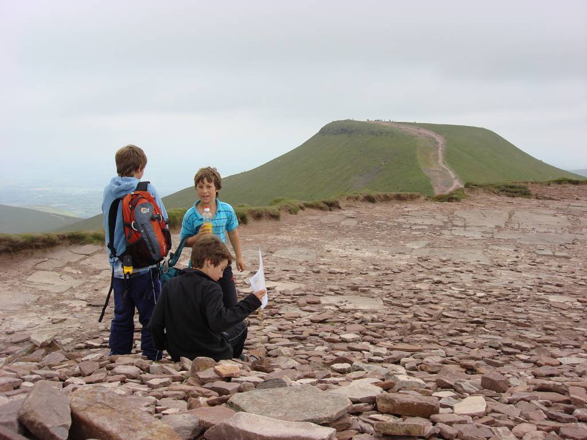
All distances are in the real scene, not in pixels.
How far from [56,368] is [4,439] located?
2492 mm

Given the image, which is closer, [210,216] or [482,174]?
[210,216]

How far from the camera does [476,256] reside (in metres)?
11.3

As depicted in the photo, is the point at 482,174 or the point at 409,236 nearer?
the point at 409,236

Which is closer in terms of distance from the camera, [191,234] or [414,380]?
[414,380]

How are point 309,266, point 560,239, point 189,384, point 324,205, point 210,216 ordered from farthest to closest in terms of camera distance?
point 324,205 → point 560,239 → point 309,266 → point 210,216 → point 189,384

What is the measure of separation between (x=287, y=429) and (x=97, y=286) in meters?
6.98

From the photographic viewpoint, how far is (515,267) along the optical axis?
411 inches

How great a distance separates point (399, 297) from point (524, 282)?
2639mm

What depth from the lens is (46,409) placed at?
289 cm

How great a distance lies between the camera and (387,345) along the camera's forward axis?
615cm

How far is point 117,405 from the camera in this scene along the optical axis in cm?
309

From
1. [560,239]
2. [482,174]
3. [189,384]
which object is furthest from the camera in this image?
[482,174]

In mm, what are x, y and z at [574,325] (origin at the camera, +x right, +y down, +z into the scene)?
(3831, 1444, 7027)

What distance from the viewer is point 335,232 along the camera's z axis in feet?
46.6

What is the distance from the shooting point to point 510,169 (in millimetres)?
72625

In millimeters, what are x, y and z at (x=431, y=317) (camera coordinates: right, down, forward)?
(1946, 1380, 7266)

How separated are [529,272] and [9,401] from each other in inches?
370

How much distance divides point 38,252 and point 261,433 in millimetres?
9128

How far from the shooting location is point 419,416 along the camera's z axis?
11.9ft

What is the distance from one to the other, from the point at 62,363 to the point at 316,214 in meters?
12.0

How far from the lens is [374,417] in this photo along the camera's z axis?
3.53 m

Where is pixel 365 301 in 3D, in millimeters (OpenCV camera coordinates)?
(1141, 1287, 8164)
